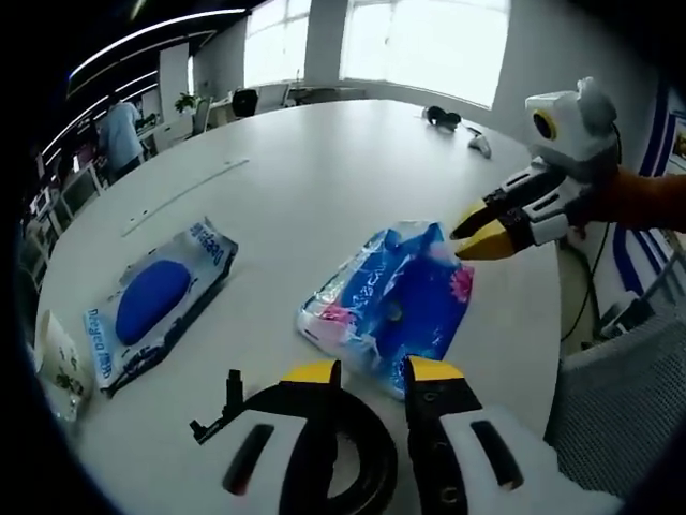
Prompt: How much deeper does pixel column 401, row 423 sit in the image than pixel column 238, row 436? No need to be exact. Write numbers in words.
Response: Three inches.

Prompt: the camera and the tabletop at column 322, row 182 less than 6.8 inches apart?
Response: Nope.

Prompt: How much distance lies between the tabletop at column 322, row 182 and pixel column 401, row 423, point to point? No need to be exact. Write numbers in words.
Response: Twelve inches.

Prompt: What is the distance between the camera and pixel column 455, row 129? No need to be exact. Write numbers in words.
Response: Thirty-one inches.

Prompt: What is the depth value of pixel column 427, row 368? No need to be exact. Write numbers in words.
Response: Four inches.

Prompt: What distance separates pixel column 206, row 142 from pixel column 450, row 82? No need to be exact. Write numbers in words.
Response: Eighty-four inches.

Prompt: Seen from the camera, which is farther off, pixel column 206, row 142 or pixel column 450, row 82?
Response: Pixel column 450, row 82.

